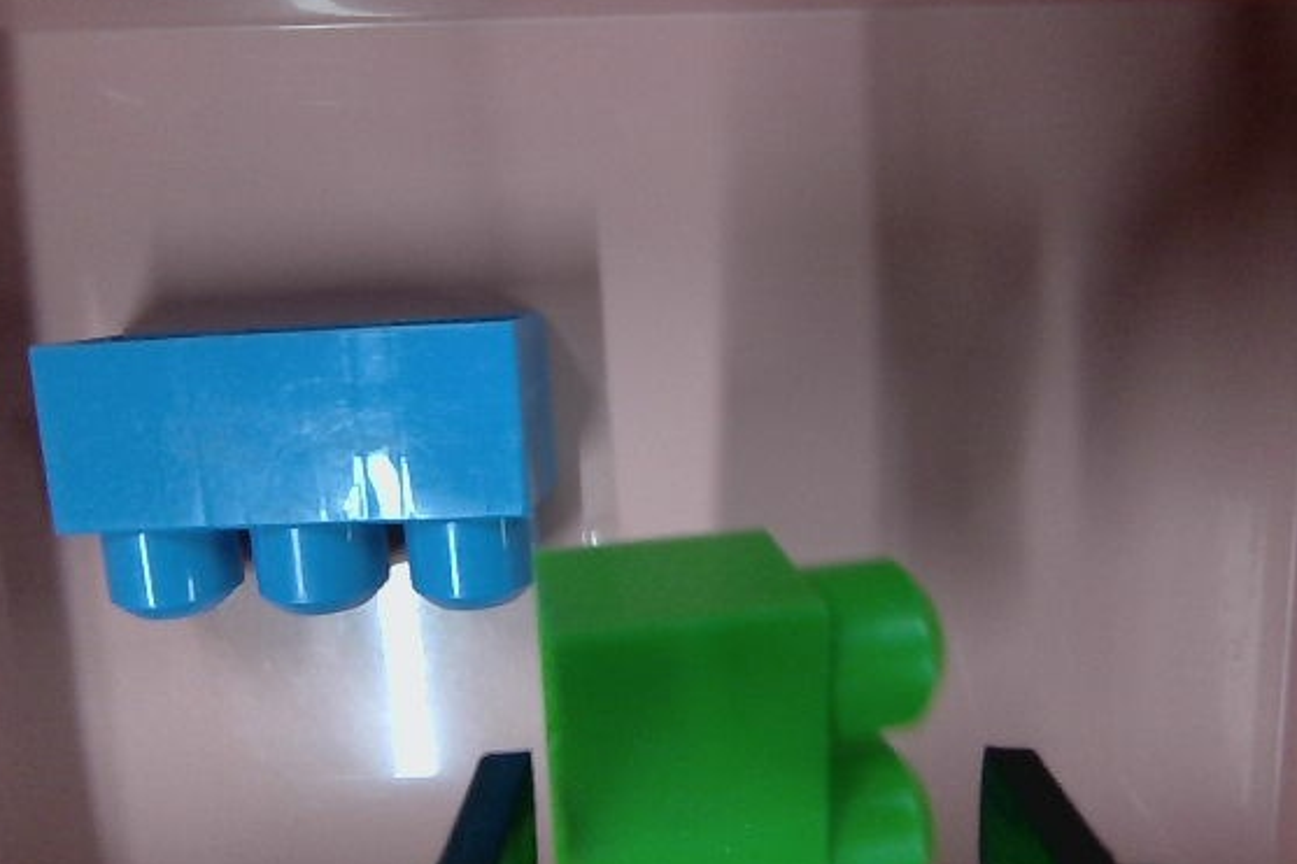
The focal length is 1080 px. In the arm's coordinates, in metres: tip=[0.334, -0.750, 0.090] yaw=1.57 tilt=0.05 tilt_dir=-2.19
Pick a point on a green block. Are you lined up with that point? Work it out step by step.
Green block: at (725, 681)
Where the gripper would land: (755, 802)
Gap right in the picture: about -0.004 m
Gap up in the picture: about 0.027 m
Picture right, in the arm's axes = (cos(yaw), sin(yaw)) = (cos(1.57), sin(1.57)) = (0.001, 1.000)
Picture up, in the arm's axes = (-sin(yaw), cos(yaw)) = (-1.000, 0.001)
Move = gap right * picture right + gap up * picture up = -0.004 * (0.001, 1.000) + 0.027 * (-1.000, 0.001) = (-0.027, -0.004) m
Target = tip + move = (0.334, -0.750) + (-0.027, -0.004) = (0.307, -0.754) m
Distance to move = sqrt((-0.027)^2 + (-0.004)^2) = 0.027 m
Lined up (within 0.02 m)? 0.027 >= 0.02, so no
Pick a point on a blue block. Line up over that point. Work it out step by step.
Blue block: at (310, 441)
Where the gripper would land: (755, 802)
Gap right in the picture: about -0.082 m
Gap up in the picture: about 0.050 m
Picture right, in the arm's axes = (cos(yaw), sin(yaw)) = (cos(1.57), sin(1.57)) = (0.001, 1.000)
Picture up, in the arm's axes = (-sin(yaw), cos(yaw)) = (-1.000, 0.001)
Move = gap right * picture right + gap up * picture up = -0.082 * (0.001, 1.000) + 0.050 * (-1.000, 0.001) = (-0.050, -0.082) m
Target = tip + move = (0.334, -0.750) + (-0.050, -0.082) = (0.284, -0.832) m
Distance to move = sqrt((-0.050)^2 + (-0.082)^2) = 0.096 m
Lined up before moving (within 0.02 m)? 0.096 >= 0.02, so no
